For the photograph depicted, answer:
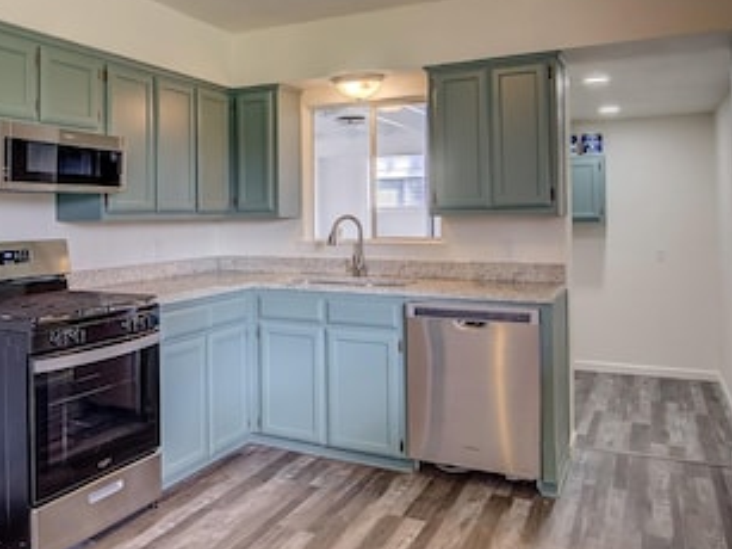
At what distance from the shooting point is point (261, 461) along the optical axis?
393 centimetres

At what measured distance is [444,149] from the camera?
162 inches

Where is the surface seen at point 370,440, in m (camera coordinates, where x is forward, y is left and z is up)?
(3.91, 0.01, -0.86)

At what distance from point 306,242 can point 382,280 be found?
70 centimetres

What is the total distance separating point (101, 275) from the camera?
3.62 m

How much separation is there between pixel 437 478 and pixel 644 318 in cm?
343

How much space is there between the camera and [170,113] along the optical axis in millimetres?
3834

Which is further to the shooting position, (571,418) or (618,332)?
(618,332)

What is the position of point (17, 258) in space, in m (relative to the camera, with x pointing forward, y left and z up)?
(3.03, 1.61, 0.06)

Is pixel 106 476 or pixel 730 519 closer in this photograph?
pixel 106 476

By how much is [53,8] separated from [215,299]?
1696 millimetres

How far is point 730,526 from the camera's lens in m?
3.50

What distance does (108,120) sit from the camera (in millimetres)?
3297

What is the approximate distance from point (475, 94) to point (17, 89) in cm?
244

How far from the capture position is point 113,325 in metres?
2.84

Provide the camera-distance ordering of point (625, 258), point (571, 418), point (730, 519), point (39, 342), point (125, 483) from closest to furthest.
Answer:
point (39, 342) → point (125, 483) → point (730, 519) → point (571, 418) → point (625, 258)

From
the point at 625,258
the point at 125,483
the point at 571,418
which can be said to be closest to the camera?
the point at 125,483

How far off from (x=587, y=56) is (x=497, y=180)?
0.85 metres

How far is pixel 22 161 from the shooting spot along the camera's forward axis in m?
2.64

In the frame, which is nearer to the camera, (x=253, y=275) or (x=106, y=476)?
(x=106, y=476)

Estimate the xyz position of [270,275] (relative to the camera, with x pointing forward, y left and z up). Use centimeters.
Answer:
(453, 63, 0)

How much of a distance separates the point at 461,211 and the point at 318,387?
1.26 meters

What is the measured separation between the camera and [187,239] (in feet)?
14.5
